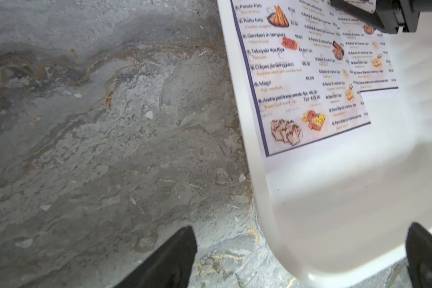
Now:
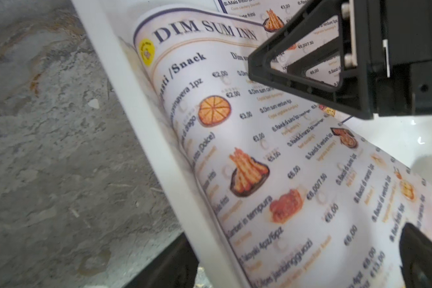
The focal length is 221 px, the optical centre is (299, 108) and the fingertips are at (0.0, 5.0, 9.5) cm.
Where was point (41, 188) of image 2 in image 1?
[110, 179]
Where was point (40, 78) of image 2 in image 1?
[113, 95]
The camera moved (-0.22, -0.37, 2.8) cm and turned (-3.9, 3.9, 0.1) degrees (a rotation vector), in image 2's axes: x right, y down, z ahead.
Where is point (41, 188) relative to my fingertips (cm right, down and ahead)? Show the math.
Same point in image 1: (110, 179)
Lens distortion: small
Corrected for the turn = (110, 179) rotated by (3.9, -3.9, -0.1) degrees = (87, 167)
Shift in x = 87 - 41 = 46 px
Pixels from centre = 87 - 299 = -212 px
Depth = (focal length · move right - pixels from centre · move ahead) / shift = (221 · (-0.22) - (-212) · 2.8) / 46 = (-48.62 - (-593.6)) / 46 = 544.98 / 46 = 11.8 cm
Right of the camera ≈ -13.9 cm
Down from the camera ≈ 4.0 cm
From the fingertips = (right, down, depth) - fingertips = (-13.9, 4.0, 11.8) - (0.0, 5.0, 9.5) = (-13.9, -1.0, 2.3) cm
Would the fingertips close on that exact spot? no
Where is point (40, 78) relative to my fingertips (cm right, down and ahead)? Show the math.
Same point in image 1: (113, 95)
Lens distortion: small
Corrected for the turn = (113, 95) rotated by (3.9, -3.9, -0.1) degrees = (84, 79)
Shift in x = 84 - 40 = 44 px
Pixels from centre = 84 - 299 = -215 px
Depth = (focal length · move right - pixels from centre · move ahead) / shift = (221 · (-0.22) - (-215) · 2.8) / 44 = (-48.62 - (-602)) / 44 = 553.38 / 44 = 12.6 cm
Right of the camera = (x - centre x) · depth / focal length = (40 - 299) · 12.6 / 221 = -14.8 cm
Down from the camera = (y - centre y) · depth / focal length = (78 - 108) · 12.6 / 221 = -1.7 cm
From the fingertips = (right, down, depth) - fingertips = (-14.8, -1.7, 12.6) - (0.0, 5.0, 9.5) = (-14.8, -6.7, 3.1) cm
Would the fingertips close on that exact spot? no
